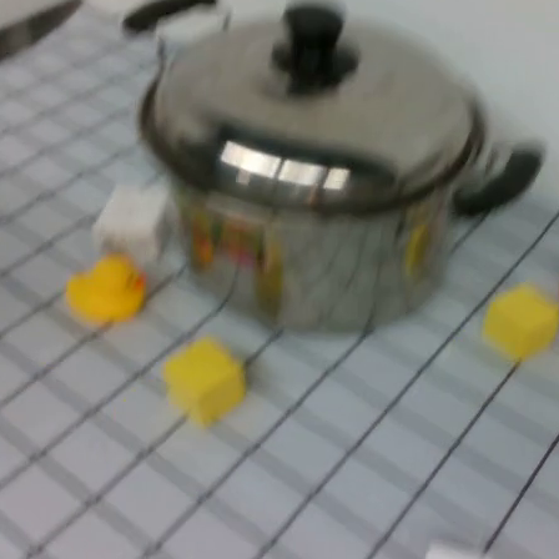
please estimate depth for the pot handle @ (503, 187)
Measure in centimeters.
It's 42.7cm away.
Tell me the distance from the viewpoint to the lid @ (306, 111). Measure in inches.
17.5in.
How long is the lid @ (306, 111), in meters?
Maybe 0.203m.
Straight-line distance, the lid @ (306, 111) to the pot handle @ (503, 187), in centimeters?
approx 12.3cm
